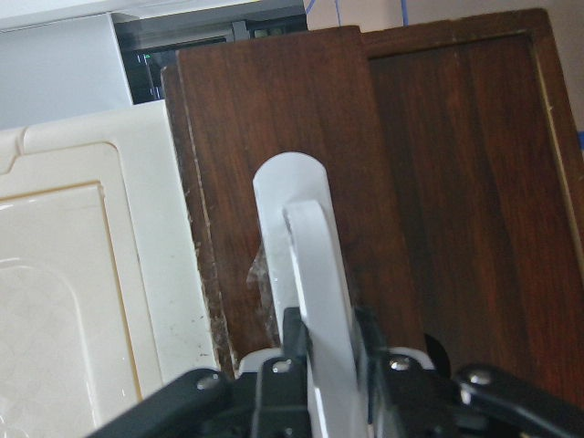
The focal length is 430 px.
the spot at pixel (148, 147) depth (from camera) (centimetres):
21.1
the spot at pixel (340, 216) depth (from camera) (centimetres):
18.0
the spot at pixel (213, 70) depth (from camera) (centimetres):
18.0
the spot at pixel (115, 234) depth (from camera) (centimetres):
20.8
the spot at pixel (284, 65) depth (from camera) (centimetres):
18.2
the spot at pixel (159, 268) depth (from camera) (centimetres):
20.8
